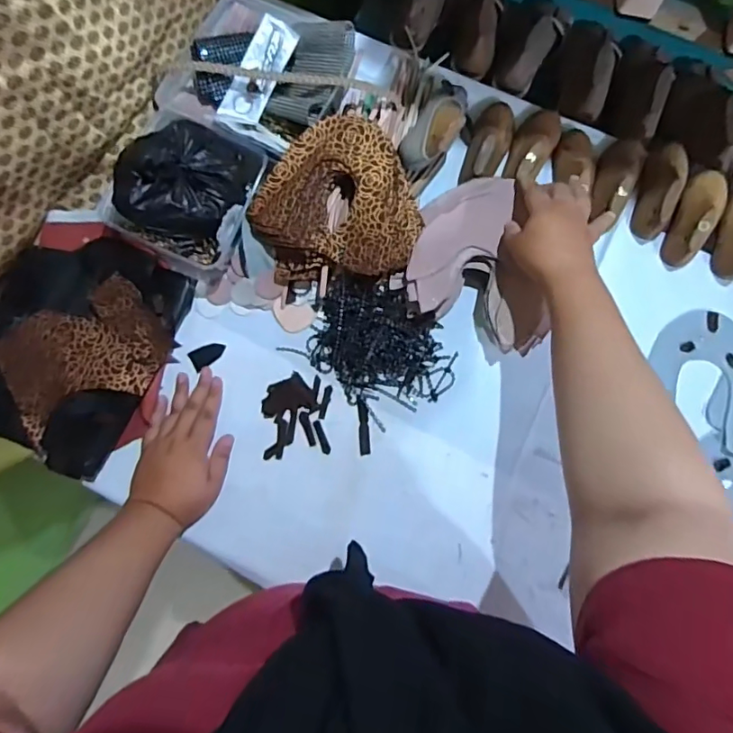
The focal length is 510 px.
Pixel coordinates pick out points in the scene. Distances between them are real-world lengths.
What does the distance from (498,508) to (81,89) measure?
0.67 metres

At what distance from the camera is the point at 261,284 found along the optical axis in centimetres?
61.6

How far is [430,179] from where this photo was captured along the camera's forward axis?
2.147 feet

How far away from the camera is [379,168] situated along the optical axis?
1.846 ft

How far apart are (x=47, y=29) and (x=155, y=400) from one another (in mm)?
405

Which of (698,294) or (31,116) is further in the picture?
(698,294)

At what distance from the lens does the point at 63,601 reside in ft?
1.45

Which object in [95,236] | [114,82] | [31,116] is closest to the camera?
[31,116]

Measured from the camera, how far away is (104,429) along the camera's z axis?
582 millimetres

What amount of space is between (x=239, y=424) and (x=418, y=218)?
0.32m

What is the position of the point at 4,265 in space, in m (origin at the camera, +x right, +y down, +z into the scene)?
(-0.443, -0.126, 0.599)

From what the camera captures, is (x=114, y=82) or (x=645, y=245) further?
(x=645, y=245)

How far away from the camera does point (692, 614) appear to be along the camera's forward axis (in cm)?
30.3

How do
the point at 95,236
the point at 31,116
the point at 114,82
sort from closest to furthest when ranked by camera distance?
the point at 31,116 < the point at 114,82 < the point at 95,236

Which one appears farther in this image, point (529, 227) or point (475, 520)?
point (475, 520)

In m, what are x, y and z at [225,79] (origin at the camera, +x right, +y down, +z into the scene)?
(-0.179, -0.364, 0.593)

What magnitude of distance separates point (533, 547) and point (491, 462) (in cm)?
9.8

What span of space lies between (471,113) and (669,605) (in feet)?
1.90

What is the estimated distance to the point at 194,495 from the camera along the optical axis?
0.56 meters

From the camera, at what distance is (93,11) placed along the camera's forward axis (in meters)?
0.48

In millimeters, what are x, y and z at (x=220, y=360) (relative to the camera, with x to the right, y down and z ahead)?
(-179, -11, 621)

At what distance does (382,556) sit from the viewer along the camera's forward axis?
24.11 inches

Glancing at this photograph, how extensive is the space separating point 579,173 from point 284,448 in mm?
484
